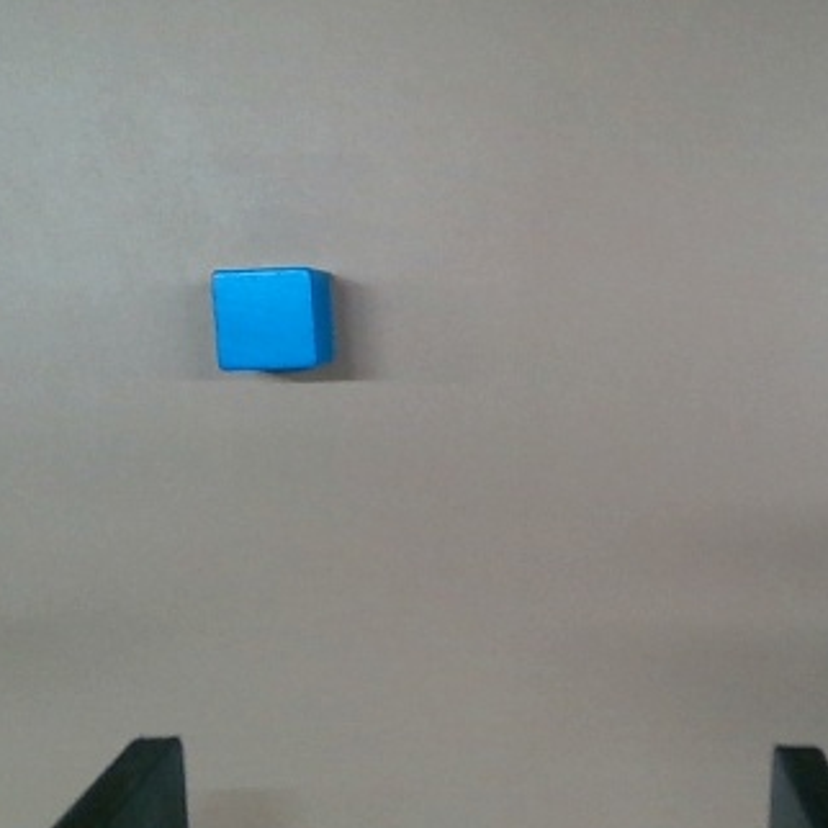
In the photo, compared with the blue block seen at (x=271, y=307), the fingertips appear lower.
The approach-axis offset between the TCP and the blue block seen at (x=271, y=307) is 33.4 cm.
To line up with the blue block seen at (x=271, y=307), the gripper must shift left.
